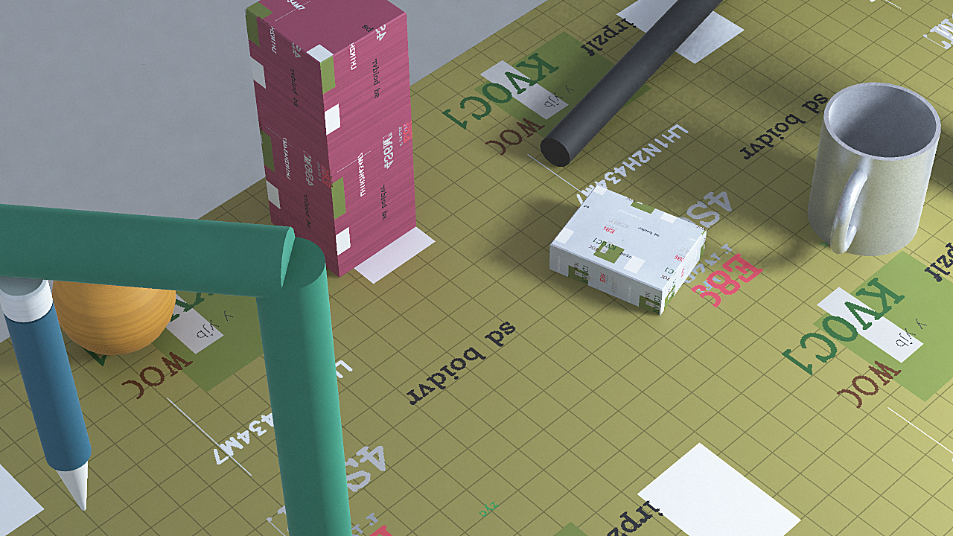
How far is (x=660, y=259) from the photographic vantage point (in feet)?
4.02

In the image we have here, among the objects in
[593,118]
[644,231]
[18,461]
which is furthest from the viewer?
[593,118]

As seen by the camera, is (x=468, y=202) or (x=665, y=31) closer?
(x=468, y=202)

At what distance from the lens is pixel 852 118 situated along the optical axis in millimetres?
1264

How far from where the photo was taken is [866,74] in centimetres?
138.6

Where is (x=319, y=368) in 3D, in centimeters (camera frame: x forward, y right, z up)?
(65.4, -5.5, -3.5)

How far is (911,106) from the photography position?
1244mm

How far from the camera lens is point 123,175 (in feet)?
7.56

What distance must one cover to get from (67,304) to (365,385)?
19.3cm

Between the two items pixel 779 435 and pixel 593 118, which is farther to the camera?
pixel 593 118

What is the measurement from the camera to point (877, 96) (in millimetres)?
1252

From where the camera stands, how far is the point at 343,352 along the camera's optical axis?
3.955 feet

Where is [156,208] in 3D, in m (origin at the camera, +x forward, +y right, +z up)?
(2.264, -0.386, 0.072)

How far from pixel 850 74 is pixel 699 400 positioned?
0.34 meters

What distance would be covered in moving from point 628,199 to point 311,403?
627mm

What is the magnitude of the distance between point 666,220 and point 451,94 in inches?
8.43

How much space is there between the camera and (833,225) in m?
1.20

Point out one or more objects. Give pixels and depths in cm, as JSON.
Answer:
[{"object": "mug", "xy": [869, 186], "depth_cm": 121.4}]
